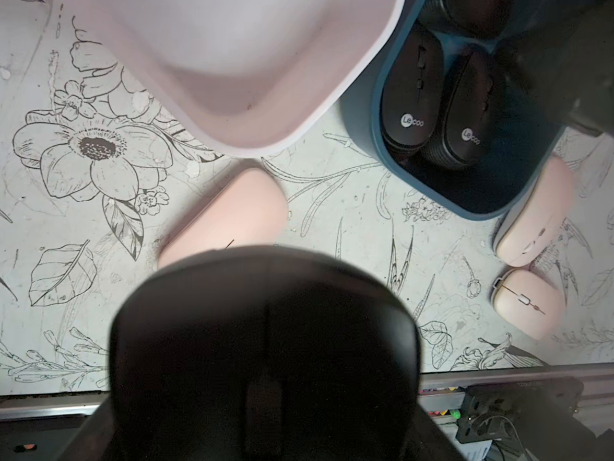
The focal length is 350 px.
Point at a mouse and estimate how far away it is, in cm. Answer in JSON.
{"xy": [530, 302], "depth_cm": 37.6}
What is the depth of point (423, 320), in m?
0.370
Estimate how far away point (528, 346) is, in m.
0.431
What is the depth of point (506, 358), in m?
0.425
